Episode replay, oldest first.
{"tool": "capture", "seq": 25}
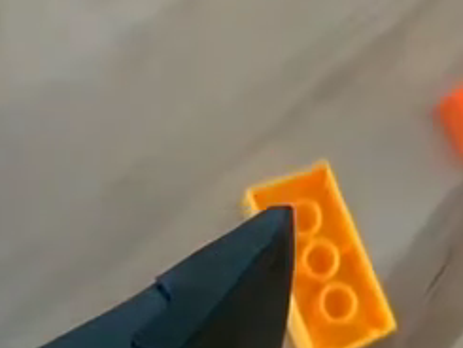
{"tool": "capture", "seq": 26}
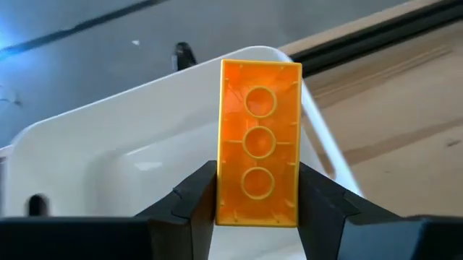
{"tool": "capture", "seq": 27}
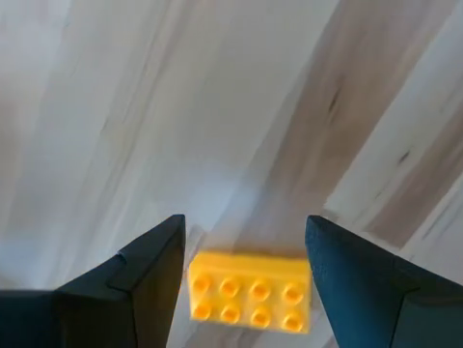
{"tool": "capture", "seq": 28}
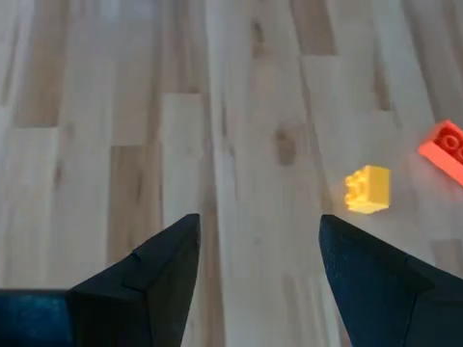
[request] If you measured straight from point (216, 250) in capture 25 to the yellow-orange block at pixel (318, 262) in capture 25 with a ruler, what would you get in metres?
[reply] 0.137m
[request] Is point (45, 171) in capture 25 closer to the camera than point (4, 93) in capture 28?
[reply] yes
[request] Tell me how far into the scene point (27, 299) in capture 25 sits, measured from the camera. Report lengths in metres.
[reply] 0.222m
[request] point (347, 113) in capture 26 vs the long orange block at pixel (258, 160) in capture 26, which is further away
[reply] point (347, 113) in capture 26
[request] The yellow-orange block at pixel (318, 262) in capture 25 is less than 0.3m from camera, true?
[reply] yes
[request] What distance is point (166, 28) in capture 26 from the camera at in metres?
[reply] 1.362m
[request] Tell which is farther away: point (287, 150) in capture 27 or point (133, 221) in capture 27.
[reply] point (133, 221) in capture 27
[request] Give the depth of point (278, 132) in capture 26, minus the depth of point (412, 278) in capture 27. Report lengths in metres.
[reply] 0.022m
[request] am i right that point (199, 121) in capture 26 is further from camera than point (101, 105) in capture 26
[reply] yes
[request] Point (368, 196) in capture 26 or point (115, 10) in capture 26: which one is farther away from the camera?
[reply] point (115, 10) in capture 26
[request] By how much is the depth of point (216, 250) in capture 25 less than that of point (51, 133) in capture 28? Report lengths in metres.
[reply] 0.177m
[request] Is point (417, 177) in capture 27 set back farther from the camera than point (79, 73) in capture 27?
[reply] no
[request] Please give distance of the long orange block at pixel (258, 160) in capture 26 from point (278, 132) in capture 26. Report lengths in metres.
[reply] 0.013m
